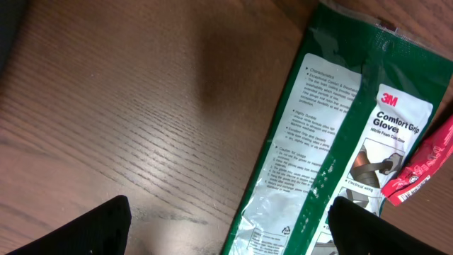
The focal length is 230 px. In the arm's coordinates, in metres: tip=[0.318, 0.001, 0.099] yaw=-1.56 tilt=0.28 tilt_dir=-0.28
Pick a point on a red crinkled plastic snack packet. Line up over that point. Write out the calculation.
Red crinkled plastic snack packet: pixel (432, 155)
Where the gripper would land: (217, 143)
Offset right in the image ≈ 0.190 m
Offset up in the image ≈ -0.009 m
Image right, in the arm's axes = (cos(yaw), sin(yaw)) = (cos(-1.56), sin(-1.56)) = (0.011, -1.000)
Image up, in the arm's axes = (-sin(yaw), cos(yaw)) = (1.000, 0.011)
Move = offset right × image right + offset up × image up = 0.190 × (0.011, -1.000) + (-0.009) × (1.000, 0.011) = (-0.007, -0.190) m
Target = tip + move = (0.318, 0.001) + (-0.007, -0.190) = (0.311, -0.189) m
Length of the move = √((-0.007)² + (-0.190)²) = 0.190 m
Already lined up (within 0.02 m)? 0.190 ≥ 0.02, so no
